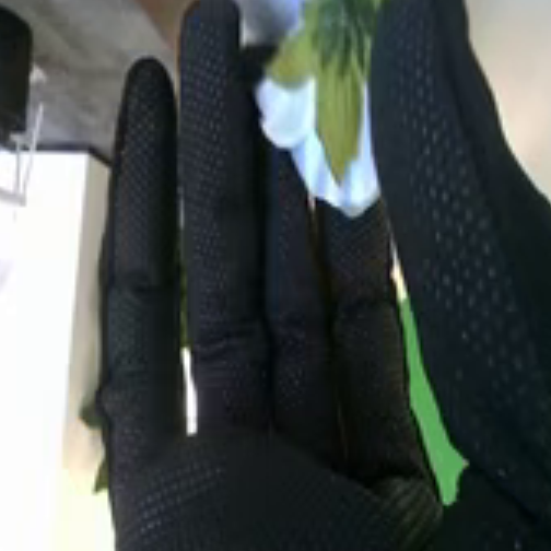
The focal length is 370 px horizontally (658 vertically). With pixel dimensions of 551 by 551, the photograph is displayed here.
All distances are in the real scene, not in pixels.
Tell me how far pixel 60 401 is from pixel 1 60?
1.457 metres

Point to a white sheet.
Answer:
[536, 8]

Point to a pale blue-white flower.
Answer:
(293, 119)

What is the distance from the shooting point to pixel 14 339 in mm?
2808

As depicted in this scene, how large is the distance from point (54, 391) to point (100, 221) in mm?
781

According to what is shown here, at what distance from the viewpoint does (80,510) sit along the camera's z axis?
2790mm

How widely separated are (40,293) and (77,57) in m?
1.301

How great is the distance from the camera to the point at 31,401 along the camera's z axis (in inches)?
107.63

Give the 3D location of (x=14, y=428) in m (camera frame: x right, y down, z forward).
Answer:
(-1.900, 0.624, 2.735)

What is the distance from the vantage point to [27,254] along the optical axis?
286.3cm

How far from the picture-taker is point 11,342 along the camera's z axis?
2811 mm

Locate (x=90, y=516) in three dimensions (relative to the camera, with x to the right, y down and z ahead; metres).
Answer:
(-1.416, 1.036, 2.875)

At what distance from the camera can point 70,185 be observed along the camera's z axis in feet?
9.363

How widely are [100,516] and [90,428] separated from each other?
1.375 ft

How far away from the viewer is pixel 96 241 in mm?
2920

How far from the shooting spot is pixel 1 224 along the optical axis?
259.1cm
